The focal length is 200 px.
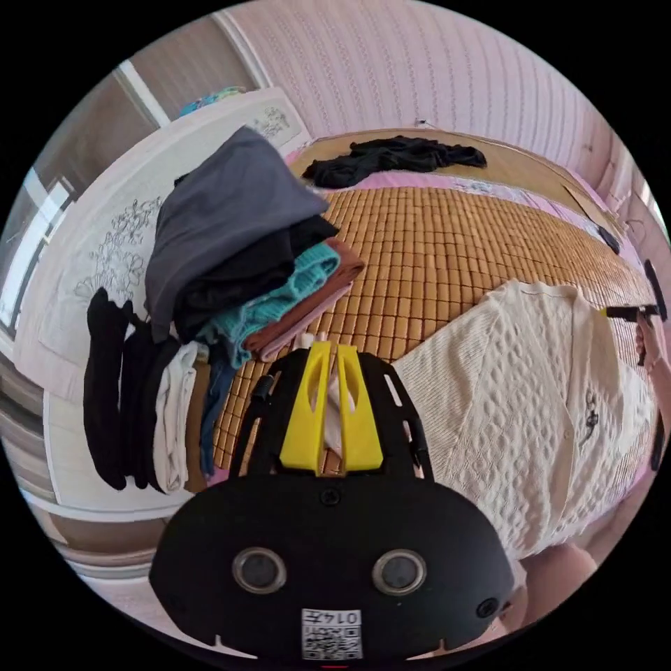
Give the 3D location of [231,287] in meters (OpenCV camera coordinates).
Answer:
(-0.161, -0.080, 0.260)

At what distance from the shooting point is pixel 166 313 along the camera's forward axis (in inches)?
9.16

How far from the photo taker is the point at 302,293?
313mm

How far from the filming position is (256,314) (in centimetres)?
30.9

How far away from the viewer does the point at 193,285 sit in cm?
24.1

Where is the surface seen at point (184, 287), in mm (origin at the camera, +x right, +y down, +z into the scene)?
(-232, -81, 234)

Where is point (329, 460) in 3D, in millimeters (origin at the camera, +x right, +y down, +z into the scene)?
(-17, 199, 294)

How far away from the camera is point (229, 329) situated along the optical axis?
0.290 metres

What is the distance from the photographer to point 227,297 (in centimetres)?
26.0

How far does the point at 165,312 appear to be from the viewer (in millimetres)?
232

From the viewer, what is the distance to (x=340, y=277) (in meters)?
0.362

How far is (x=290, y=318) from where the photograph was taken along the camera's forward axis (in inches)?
14.31
